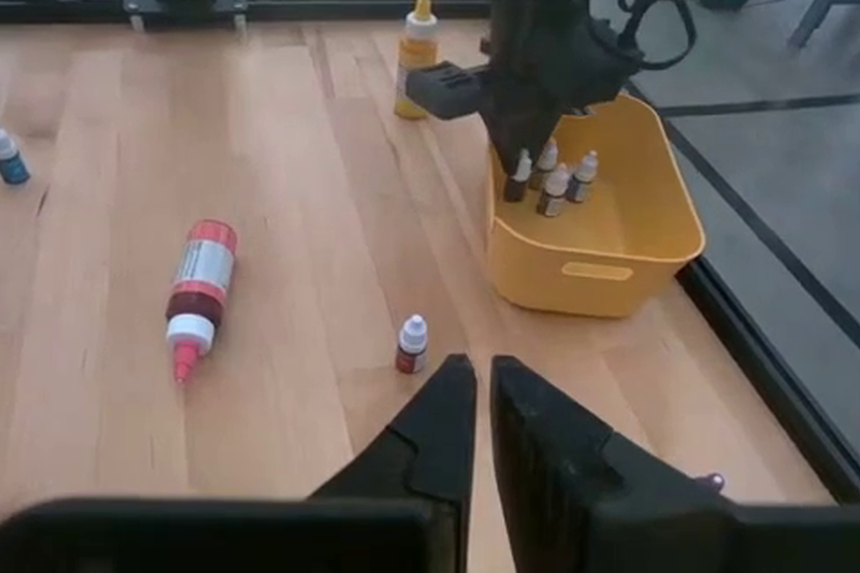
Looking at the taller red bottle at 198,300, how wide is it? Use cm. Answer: Maybe 3.2 cm.
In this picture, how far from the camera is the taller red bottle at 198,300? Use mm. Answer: Roughly 368 mm.
